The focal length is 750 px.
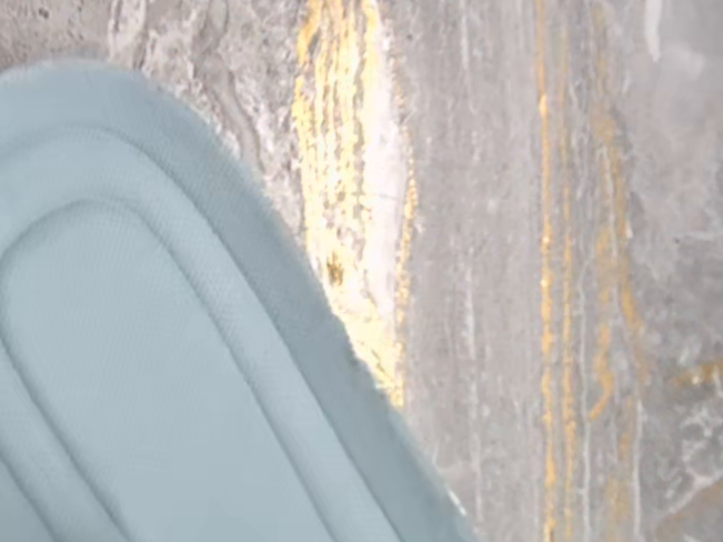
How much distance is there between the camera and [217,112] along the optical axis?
0.13 metres

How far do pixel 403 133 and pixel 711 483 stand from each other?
0.284 feet

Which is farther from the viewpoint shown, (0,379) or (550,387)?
(550,387)

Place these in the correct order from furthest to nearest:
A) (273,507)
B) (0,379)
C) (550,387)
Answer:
(550,387) → (273,507) → (0,379)

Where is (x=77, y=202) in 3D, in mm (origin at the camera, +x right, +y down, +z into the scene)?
(-45, -10, 111)

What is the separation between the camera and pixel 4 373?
0.11 m

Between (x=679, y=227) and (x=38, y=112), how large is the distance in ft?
0.39

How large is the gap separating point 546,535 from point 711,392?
0.04 m

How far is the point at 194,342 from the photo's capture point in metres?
0.12

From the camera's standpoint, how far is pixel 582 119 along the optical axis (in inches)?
6.07

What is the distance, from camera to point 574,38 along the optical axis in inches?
6.03

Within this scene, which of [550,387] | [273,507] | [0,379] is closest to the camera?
[0,379]

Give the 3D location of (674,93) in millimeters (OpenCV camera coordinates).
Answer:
(52, -30, 162)

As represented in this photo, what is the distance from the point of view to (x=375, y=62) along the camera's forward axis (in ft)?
0.45

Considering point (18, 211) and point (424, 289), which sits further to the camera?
point (424, 289)

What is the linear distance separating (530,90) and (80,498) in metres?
0.10

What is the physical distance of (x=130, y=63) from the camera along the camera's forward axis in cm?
11.9

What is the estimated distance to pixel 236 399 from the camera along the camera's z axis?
12.3 centimetres

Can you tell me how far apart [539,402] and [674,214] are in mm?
41

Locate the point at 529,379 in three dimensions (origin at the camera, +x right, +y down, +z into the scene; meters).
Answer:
(0.027, 0.019, 0.151)

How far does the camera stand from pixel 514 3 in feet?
0.49

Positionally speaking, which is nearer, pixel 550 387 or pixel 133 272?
pixel 133 272

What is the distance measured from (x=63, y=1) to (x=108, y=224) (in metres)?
0.04
